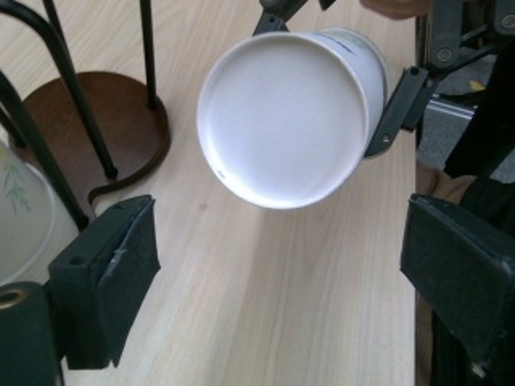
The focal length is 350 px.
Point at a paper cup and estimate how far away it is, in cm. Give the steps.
Position in the image: (293, 97)
Opposite edges: (292, 34), (292, 206)
Apparent size = 206 - 34 = 172 px
Physical size: about 5.1 cm
Distance = focal length * physical size / apparent size = 350 * 5.1 / 172 = 10.4 cm
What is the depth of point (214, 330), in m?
0.199
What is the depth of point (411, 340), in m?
0.209
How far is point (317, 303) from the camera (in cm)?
21.5
